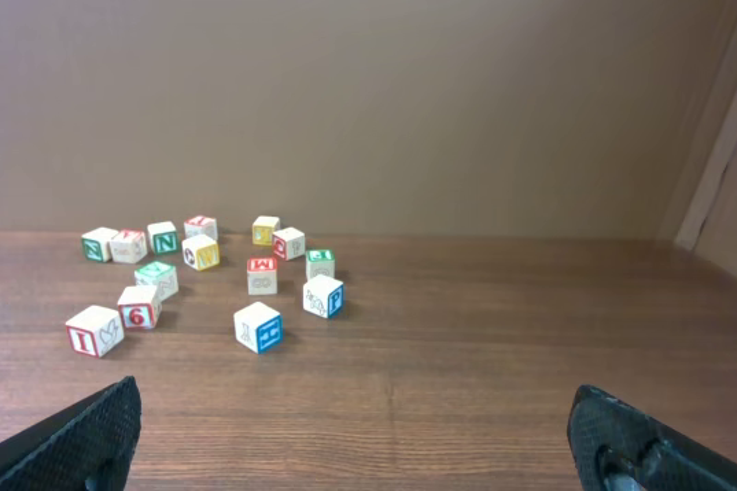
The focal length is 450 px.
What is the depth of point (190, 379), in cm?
36.5
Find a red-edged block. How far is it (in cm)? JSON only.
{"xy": [257, 264], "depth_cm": 48.4}
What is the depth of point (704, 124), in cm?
61.2
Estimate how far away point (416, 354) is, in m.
0.407
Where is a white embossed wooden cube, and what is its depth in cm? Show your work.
Location: (137, 301)
Edges: (139, 285), (139, 328)
Size in the image = 328 − 285 = 43 px
Real size ≈ 4.1 cm
Depth = focal length × real size ÷ size in the image = 450 × 4.1 ÷ 43 = 42.9 cm
